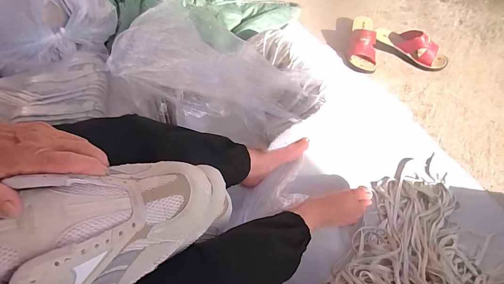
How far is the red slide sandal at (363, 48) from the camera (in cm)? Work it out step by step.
Endpoints: (361, 16), (362, 72)
Physical size ≈ 18.1 cm
Apparent size = sqrt((362 - 361)^2 + (72 - 16)^2) = 56 px
Focal length ≈ 290 px
Distance = focal length * physical size / apparent size = 290 * 18.1 / 56 = 93.7 cm
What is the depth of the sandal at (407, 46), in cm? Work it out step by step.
Endpoints: (379, 27), (445, 66)
Physical size ≈ 24.1 cm
Apparent size = sqrt((445 - 379)^2 + (66 - 27)^2) = 77 px
Distance = focal length * physical size / apparent size = 290 * 24.1 / 77 = 90.8 cm
